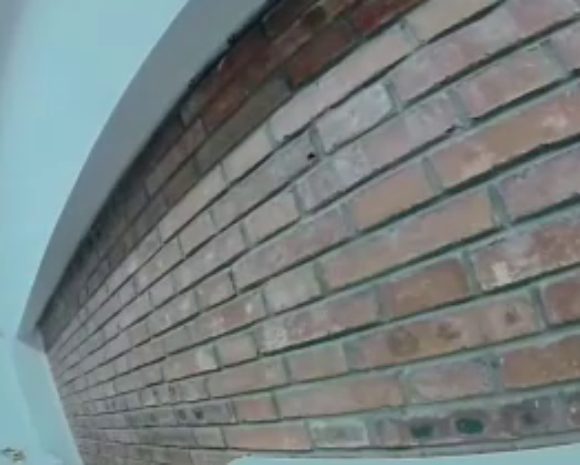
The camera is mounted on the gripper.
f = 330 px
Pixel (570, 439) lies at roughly 25.3 cm from the camera.
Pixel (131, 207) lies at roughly 79.7 cm from the camera.
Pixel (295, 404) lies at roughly 48.3 cm from the camera.
